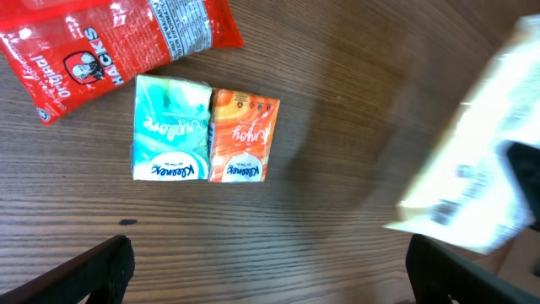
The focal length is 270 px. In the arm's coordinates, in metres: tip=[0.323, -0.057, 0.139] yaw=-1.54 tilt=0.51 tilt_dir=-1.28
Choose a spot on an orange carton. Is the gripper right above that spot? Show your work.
Orange carton: pixel (245, 112)
Going straight down, the gripper lands at: (189, 150)
Error right in the image ≈ 0.046 m
Error up in the image ≈ 0.024 m
Image right, in the arm's axes = (cos(yaw), sin(yaw)) = (cos(-1.54), sin(-1.54)) = (0.031, -1.000)
Image up, in the arm's axes = (-sin(yaw), cos(yaw)) = (1.000, 0.031)
Move = error right * image right + error up * image up = 0.046 * (0.031, -1.000) + 0.024 * (1.000, 0.031) = (0.025, -0.045) m
New position = tip + move = (0.323, -0.057) + (0.025, -0.045) = (0.348, -0.102) m
Distance to move = sqrt(0.025^2 + (-0.045)^2) = 0.051 m
Lined up (within 0.02 m)? 0.051 >= 0.02, so no
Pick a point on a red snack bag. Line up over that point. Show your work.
Red snack bag: pixel (79, 45)
Going straight down, the gripper lands at: (189, 150)
Error right in the image ≈ -0.055 m
Error up in the image ≈ 0.070 m
Image right, in the arm's axes = (cos(yaw), sin(yaw)) = (cos(-1.54), sin(-1.54)) = (0.031, -1.000)
Image up, in the arm's axes = (-sin(yaw), cos(yaw)) = (1.000, 0.031)
Move = error right * image right + error up * image up = -0.055 * (0.031, -1.000) + 0.070 * (1.000, 0.031) = (0.068, 0.057) m
New position = tip + move = (0.323, -0.057) + (0.068, 0.057) = (0.391, 0.000) m
Distance to move = sqrt(0.068^2 + 0.057^2) = 0.089 m
Lined up before moving (within 0.02 m)? 0.089 >= 0.02, so no
